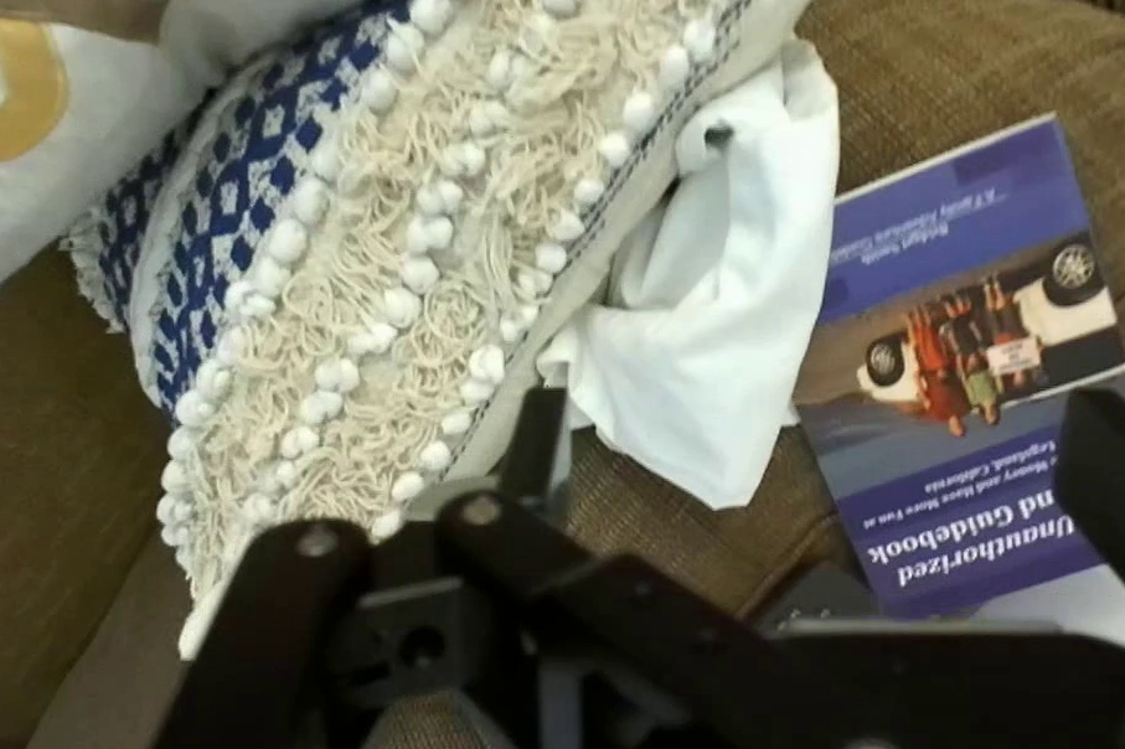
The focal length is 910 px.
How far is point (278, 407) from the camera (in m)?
0.39
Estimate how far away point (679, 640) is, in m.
0.09
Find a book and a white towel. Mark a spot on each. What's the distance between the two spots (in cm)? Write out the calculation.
Book: pixel (965, 329), depth ≈ 42.7 cm
White towel: pixel (674, 360), depth ≈ 36.8 cm
Difference across the image ≈ 14.0 cm
Depth difference = 42.7 − 36.8 = 5.9 cm
Distance = √(difference across the image² + depth difference²) = √(14.0² + 5.9²) = 15.2 cm
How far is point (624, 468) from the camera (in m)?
0.48
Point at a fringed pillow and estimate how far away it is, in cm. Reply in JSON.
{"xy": [419, 236], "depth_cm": 36.8}
